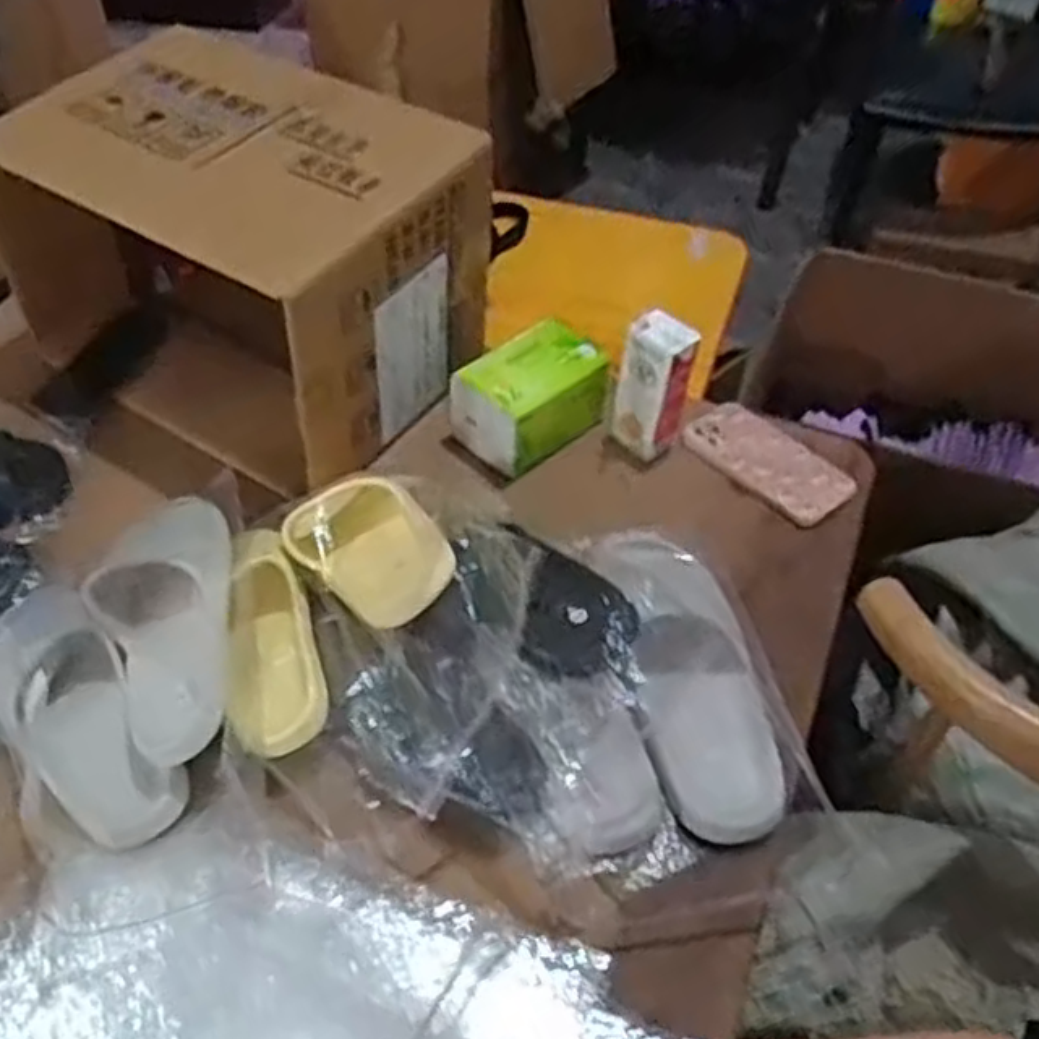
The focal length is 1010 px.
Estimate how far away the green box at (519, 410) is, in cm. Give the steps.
Opposite edges: (459, 445), (602, 350)
True size across the view: about 16.7 cm
Size in the image = sqrt((602 - 459)^2 + (445 - 350)^2) = 172 px
Depth = focal length * true size / size in the image = 1010 * 16.7 / 172 = 98.1 cm
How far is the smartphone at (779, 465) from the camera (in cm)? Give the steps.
Opposite edges: (700, 413), (838, 509)
True size across the view: about 16.4 cm
Size in the image = sqrt((838 - 700)^2 + (509 - 413)^2) = 168 px
Depth = focal length * true size / size in the image = 1010 * 16.4 / 168 = 98.6 cm
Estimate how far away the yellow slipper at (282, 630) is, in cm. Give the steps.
Opposite edges: (274, 531), (274, 760)
True size across the view: about 18.4 cm
Size in the image = 760 - 531 = 229 px
Depth = focal length * true size / size in the image = 1010 * 18.4 / 229 = 81.2 cm
